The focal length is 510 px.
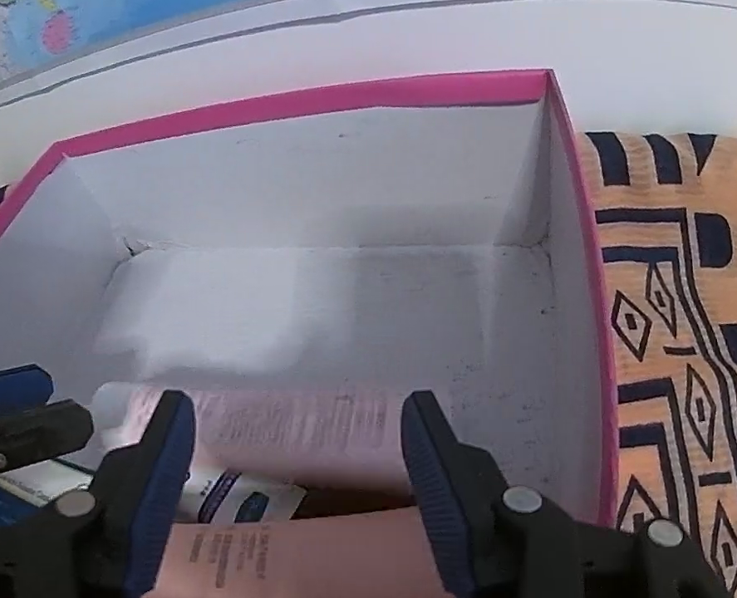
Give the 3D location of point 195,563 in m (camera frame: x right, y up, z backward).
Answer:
(-0.050, -0.081, -0.134)

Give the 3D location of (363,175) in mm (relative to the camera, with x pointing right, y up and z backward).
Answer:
(-2, 61, -249)

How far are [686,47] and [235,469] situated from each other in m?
0.284

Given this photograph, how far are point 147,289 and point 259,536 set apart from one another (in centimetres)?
21.4

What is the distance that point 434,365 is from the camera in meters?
0.235

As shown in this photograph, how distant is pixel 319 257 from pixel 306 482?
0.147 m

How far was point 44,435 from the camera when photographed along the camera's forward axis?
137mm

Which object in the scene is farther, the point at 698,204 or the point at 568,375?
the point at 698,204

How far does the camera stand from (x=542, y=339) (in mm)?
228

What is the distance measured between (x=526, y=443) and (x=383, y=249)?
0.135 meters

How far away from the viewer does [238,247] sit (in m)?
0.312

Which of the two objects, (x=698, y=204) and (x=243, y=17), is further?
(x=243, y=17)

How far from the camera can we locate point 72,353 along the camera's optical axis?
0.951 ft

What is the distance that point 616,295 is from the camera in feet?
0.794

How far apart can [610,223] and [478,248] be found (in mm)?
73

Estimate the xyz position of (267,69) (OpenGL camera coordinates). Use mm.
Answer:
(-55, 132, -269)

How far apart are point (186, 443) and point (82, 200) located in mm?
263

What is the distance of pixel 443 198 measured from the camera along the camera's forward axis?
0.251 meters

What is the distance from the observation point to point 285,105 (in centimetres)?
22.5

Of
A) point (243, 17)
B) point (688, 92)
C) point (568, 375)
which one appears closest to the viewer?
point (568, 375)

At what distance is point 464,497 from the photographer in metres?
0.081

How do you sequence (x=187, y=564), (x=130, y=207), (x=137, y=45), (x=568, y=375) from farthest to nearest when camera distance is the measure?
(x=130, y=207) → (x=137, y=45) → (x=568, y=375) → (x=187, y=564)
